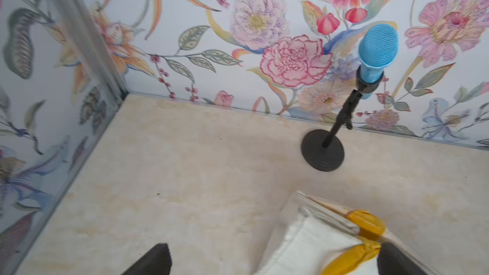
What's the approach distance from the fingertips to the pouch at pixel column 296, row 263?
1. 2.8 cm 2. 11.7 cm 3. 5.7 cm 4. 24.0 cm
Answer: 2
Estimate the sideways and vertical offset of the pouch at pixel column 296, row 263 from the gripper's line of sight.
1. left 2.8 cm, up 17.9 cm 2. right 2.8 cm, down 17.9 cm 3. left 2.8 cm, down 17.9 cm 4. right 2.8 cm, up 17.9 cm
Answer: 2
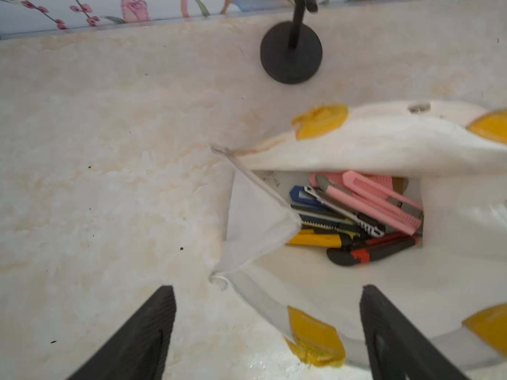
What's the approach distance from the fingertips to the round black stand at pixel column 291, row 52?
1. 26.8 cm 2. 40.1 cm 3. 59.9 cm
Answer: 2
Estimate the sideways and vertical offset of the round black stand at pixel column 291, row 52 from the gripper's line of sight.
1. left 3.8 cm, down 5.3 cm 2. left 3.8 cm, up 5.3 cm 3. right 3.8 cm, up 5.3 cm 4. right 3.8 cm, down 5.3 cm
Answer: 3
